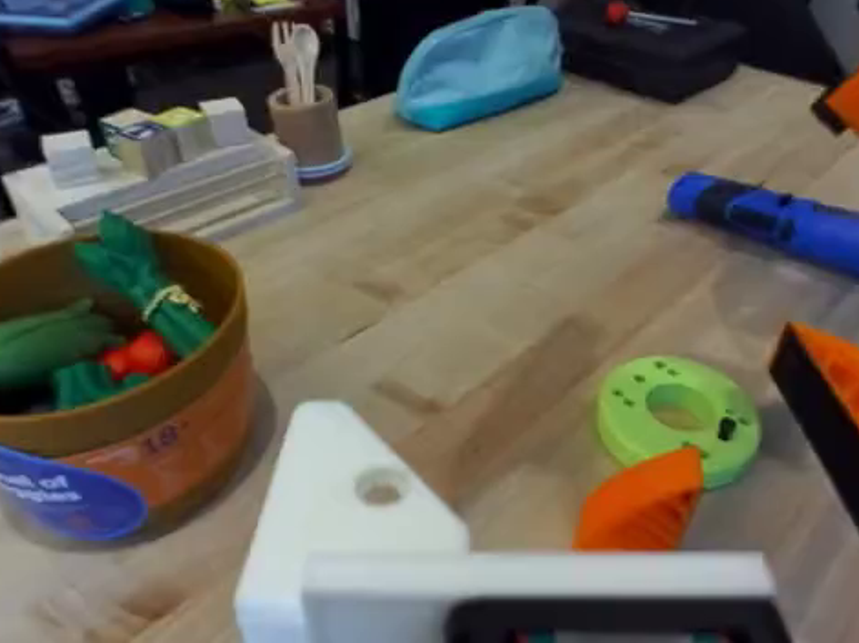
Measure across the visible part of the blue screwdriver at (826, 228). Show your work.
Actual size: about 4.5 cm
Opposite edges: (815, 263), (834, 206)
Size in pixels = sqrt((834 - 815)^2 + (263 - 206)^2) = 60 px
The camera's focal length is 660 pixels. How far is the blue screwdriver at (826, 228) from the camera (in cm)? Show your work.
Depth = focal length * actual size / size in pixels = 660 * 4.5 / 60 = 49.5 cm
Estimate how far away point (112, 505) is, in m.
0.291
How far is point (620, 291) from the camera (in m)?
0.491
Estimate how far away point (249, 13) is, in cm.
142.6
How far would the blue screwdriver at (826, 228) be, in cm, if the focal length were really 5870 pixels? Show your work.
Depth = focal length * actual size / size in pixels = 5870 * 4.5 / 60 = 440.2 cm
